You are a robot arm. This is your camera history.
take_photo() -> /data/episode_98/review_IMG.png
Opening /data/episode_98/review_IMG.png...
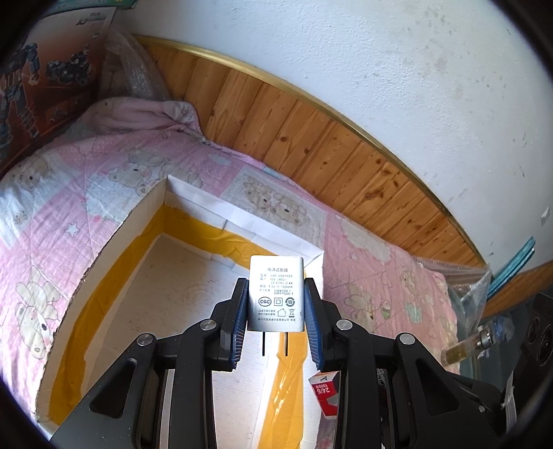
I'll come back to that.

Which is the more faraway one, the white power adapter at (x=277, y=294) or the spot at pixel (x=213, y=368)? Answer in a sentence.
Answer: The white power adapter at (x=277, y=294) is the more distant one.
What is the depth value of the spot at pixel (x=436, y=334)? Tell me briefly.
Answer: About 47.9 cm.
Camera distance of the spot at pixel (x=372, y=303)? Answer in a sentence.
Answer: The spot at pixel (x=372, y=303) sits about 43.5 cm away.
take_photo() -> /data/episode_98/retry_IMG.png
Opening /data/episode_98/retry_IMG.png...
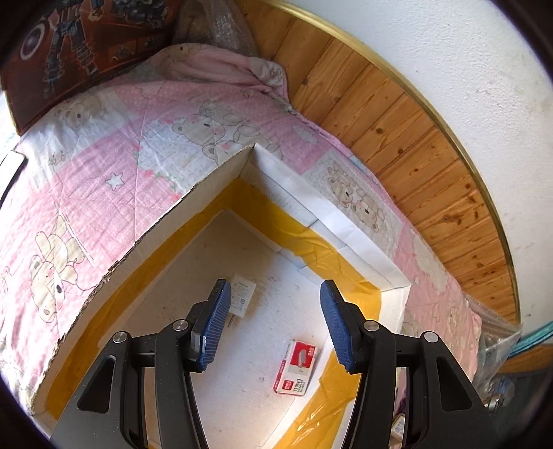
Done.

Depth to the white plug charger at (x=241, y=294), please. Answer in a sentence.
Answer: The depth is 21.9 cm.
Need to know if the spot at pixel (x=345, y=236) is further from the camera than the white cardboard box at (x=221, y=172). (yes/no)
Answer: Yes
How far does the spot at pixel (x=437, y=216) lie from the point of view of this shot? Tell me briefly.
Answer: Depth: 43.2 cm.
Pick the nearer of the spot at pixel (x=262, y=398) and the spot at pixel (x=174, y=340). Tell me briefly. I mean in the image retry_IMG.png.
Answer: The spot at pixel (x=174, y=340), it seems.
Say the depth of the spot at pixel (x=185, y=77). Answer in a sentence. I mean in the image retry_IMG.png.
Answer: It's roughly 34.0 cm from the lens.
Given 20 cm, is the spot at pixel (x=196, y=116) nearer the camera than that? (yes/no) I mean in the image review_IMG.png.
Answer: No
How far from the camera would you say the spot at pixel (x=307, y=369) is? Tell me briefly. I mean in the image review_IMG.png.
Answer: Approximately 18.8 cm.
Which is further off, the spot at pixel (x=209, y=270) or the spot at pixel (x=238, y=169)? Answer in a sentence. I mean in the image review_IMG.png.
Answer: My answer is the spot at pixel (x=238, y=169).
